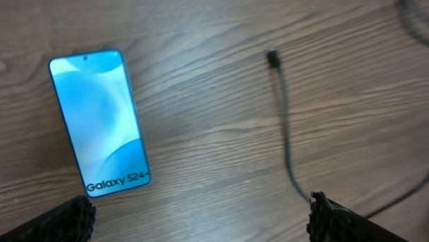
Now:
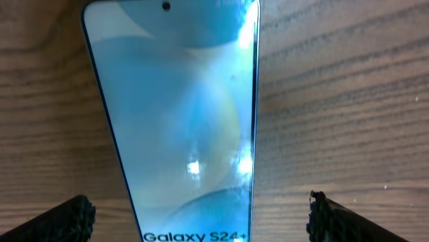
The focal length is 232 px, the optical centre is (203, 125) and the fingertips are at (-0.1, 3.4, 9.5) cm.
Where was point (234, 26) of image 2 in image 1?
[114, 62]
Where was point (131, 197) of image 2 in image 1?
[76, 160]
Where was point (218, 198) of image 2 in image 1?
[126, 148]
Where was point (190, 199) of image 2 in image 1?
[111, 152]
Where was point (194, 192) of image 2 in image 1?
[112, 148]
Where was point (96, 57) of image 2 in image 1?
[55, 83]
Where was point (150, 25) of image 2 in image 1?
[79, 66]
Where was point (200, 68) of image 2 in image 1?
[103, 81]
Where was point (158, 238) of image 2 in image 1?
[96, 187]
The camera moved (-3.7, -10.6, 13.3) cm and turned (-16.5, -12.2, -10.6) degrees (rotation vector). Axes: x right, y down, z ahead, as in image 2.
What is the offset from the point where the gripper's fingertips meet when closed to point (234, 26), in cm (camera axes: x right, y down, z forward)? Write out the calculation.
Same point in image 1: (114, 62)
Lens distortion: small
Corrected for the turn = (114, 62) rotated by (16.5, 12.2, 10.6) degrees = (179, -25)
Disparity in x = 179 - 234 = -55 px
Pixels from centre = 179 - 203 = -24 px
Depth = (focal length * move right - pixels from centre * move ahead) / disparity = (232 * (-3.7) - (-24) * 13.3) / (-55) = (-858.4 - (-319.2)) / (-55) = -539.2 / (-55) = 9.8 cm
Right of the camera = (x - centre x) * depth / focal length = (234 - 203) * 9.8 / 232 = 1.3 cm
Down from the camera = (y - centre y) * depth / focal length = (26 - 125) * 9.8 / 232 = -4.2 cm
From the fingertips = (right, down, depth) - fingertips = (1.3, -4.2, 9.8) - (-0.1, 3.4, 9.5) = (1.4, -7.6, 0.3) cm
Is that point where the fingertips would close? no
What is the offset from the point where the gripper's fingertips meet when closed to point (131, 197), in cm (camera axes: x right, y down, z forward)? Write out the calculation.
Same point in image 1: (76, 160)
Lens distortion: small
Corrected for the turn = (76, 160) rotated by (16.5, 12.2, 10.6) degrees = (135, 75)
Disparity in y = 75 - 197 = -122 px
Pixels from centre = 75 - 125 = -50 px
Depth = (focal length * move down - pixels from centre * move ahead) / disparity = (232 * (-10.6) - (-50) * 13.3) / (-122) = (-2459.2 - (-665)) / (-122) = -1794.2 / (-122) = 14.7 cm
Right of the camera = (x - centre x) * depth / focal length = (131 - 203) * 14.7 / 232 = -4.6 cm
Down from the camera = (y - centre y) * depth / focal length = (197 - 125) * 14.7 / 232 = 4.6 cm
From the fingertips = (right, down, depth) - fingertips = (-4.6, 4.6, 14.7) - (-0.1, 3.4, 9.5) = (-4.5, 1.2, 5.2) cm
Is that point where the fingertips would close? no
